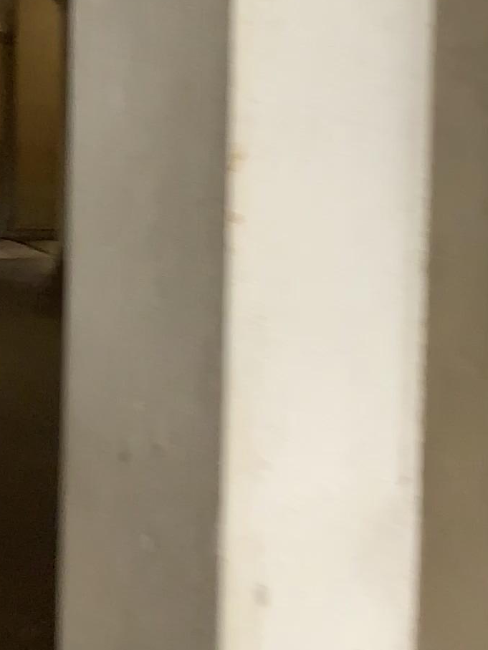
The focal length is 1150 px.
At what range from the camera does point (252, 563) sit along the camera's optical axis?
100cm

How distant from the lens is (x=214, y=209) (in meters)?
0.95

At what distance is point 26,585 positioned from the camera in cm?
348

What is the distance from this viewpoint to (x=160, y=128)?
3.39 feet

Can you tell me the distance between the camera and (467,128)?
0.88 m

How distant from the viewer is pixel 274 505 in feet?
3.22

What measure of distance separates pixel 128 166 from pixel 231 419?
0.30m

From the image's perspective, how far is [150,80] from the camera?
1.13 m

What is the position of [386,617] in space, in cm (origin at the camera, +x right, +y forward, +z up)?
(12, 99, -25)

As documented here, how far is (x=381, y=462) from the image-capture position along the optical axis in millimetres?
981

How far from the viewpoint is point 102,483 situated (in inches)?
46.6

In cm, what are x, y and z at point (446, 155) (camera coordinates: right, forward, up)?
(16, 88, 13)

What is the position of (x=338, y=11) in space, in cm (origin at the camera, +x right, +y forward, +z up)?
(7, 90, 25)
